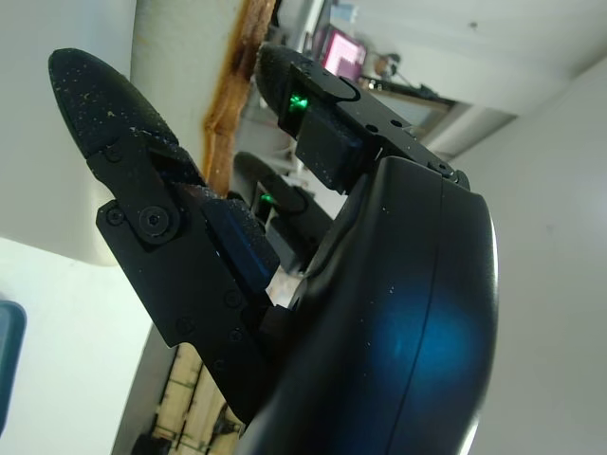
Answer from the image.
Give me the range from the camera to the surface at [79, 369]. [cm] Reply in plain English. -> From the viewpoint of this photo, the surface at [79, 369] is 38 cm away.
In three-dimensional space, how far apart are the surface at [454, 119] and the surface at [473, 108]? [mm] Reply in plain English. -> Between the surface at [454, 119] and the surface at [473, 108], the distance is 271 mm.
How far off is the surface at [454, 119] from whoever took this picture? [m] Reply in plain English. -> Measured from the camera, the surface at [454, 119] is 3.39 m away.
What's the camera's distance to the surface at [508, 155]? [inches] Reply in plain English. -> The z-distance from the camera to the surface at [508, 155] is 116 in.
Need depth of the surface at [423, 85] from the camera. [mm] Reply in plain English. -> The range from the camera to the surface at [423, 85] is 2863 mm.
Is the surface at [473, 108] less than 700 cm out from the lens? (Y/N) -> Y
